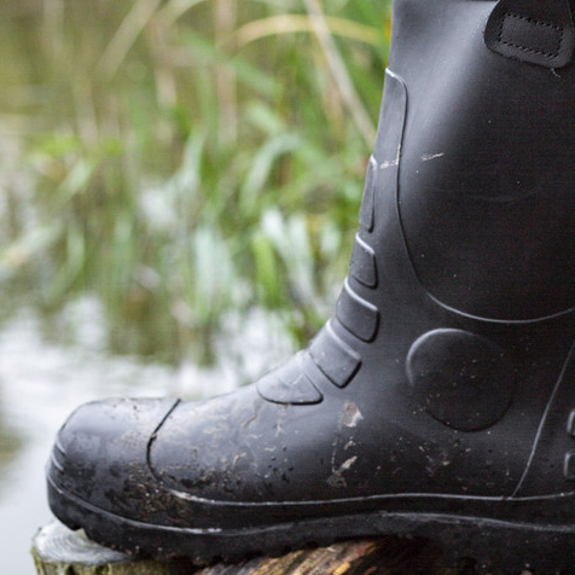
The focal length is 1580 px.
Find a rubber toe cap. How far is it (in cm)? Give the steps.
Location: (105, 458)
Edges: (62, 520), (146, 399)
Size in pixels = √((146 − 62)² + (520 − 399)²) = 147 px
Actual size ≈ 8.0 cm
Depth = focal length × actual size / size in pixels = 1580 × 8.0 / 147 = 86.0 cm
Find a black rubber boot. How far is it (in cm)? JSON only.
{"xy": [445, 301], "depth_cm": 82.3}
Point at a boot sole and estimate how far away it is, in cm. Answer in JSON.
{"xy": [324, 530], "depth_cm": 84.1}
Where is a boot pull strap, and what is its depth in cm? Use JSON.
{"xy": [538, 0], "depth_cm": 76.2}
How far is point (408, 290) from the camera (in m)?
0.829
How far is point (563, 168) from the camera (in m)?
0.795
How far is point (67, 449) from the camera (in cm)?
86.2
